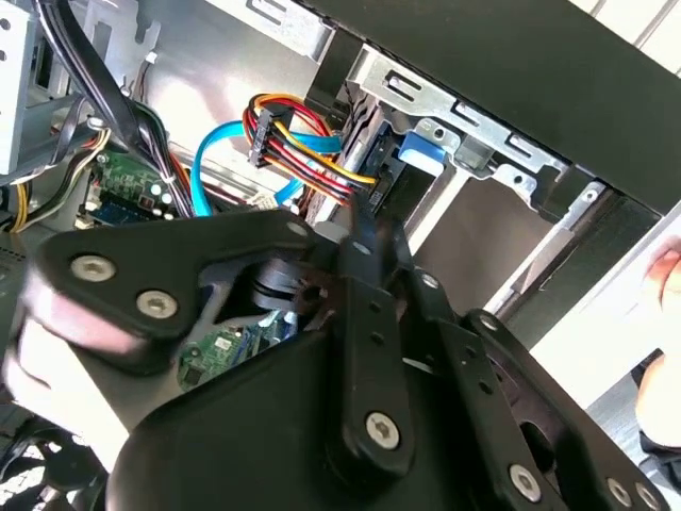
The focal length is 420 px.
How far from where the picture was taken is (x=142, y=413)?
6.4 cm

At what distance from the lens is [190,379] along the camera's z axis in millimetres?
411

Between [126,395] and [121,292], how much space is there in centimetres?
1.6

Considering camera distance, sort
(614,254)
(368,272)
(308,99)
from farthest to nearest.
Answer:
(614,254) → (308,99) → (368,272)

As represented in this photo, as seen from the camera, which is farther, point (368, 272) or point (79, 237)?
point (368, 272)

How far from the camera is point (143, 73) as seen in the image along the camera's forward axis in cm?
28.9

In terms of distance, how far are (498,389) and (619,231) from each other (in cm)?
10.1

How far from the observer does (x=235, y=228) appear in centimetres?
10.0

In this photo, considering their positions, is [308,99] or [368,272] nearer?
[368,272]

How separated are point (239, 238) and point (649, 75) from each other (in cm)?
13.2

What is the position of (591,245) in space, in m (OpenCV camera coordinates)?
(0.093, -0.003, 0.154)

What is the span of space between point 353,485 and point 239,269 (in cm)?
5.3

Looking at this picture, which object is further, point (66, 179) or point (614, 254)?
point (66, 179)

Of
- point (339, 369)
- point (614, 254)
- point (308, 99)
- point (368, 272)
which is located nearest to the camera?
point (339, 369)

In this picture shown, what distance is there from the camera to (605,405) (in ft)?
5.31

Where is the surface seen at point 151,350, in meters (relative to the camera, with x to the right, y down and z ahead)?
(-0.030, 0.016, 0.067)

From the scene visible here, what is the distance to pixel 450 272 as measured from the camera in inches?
10.46

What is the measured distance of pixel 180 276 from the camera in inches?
3.08

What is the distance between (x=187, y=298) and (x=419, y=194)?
0.12 meters

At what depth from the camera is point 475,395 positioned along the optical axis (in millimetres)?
80

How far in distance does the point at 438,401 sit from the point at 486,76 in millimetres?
98

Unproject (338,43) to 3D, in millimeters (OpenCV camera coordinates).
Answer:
(0, -64, 127)

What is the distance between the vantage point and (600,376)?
422 mm
